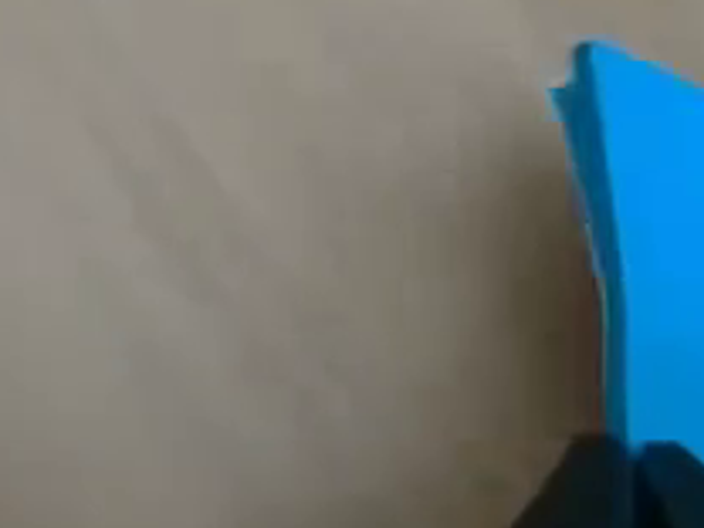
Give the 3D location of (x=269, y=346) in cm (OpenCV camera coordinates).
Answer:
(-0.8, 0.9, 11.4)

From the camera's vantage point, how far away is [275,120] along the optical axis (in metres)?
0.120

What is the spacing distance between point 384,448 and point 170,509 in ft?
0.075

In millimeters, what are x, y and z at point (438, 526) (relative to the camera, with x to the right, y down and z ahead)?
(10, 28, 116)

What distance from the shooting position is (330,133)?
122 mm

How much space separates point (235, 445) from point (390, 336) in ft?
0.067

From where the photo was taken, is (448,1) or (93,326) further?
(448,1)

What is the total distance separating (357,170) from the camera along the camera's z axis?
0.401 ft

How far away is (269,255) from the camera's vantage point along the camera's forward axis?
11.6 cm

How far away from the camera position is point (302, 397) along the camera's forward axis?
0.114 meters

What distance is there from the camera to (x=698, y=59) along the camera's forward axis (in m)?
0.144

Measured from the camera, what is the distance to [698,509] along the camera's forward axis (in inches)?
3.25

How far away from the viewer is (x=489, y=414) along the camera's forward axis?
12.1 centimetres

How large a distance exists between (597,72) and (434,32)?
0.070 feet

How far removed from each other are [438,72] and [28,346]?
5.5 centimetres

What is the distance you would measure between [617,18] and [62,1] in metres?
0.069

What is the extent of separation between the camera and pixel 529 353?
0.125m

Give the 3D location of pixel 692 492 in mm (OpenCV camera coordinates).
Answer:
(28, 19, 86)
